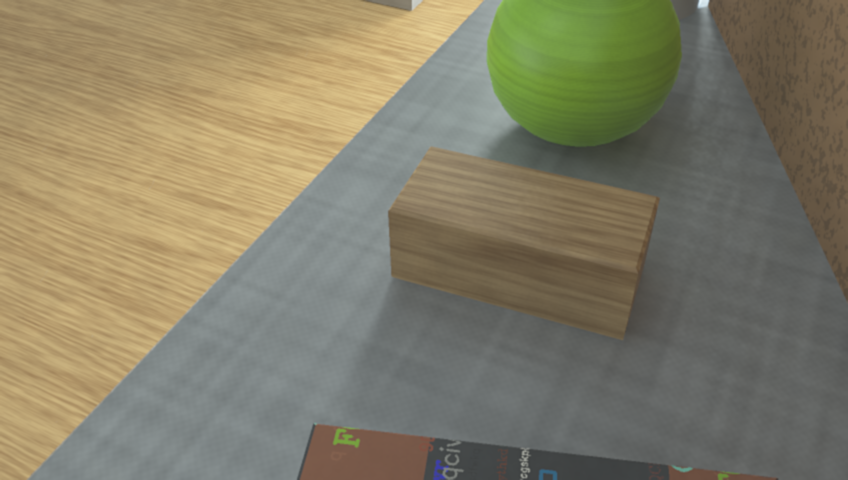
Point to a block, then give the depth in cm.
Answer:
[522, 239], 20.5 cm

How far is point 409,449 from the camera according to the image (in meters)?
0.151

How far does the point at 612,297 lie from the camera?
0.205 m

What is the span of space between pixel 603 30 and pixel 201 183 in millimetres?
1287

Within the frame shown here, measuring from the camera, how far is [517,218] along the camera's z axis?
211 mm

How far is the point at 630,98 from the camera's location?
246 millimetres

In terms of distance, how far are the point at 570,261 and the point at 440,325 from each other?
0.040m

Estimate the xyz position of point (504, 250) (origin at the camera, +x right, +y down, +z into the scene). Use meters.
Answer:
(0.020, 0.003, 0.208)

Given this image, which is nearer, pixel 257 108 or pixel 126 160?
pixel 126 160

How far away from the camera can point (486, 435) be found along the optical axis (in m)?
0.193

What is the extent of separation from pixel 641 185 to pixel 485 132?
2.24 inches

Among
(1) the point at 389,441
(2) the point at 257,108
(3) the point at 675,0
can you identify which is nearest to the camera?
(1) the point at 389,441

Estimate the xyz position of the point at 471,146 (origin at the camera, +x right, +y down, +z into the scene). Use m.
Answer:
(0.016, -0.032, 0.279)

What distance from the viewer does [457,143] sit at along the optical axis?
28.0 centimetres

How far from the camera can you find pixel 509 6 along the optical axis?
0.832 ft

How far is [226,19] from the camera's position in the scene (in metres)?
1.901

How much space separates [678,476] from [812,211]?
13.3 centimetres

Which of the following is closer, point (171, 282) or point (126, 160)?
point (171, 282)
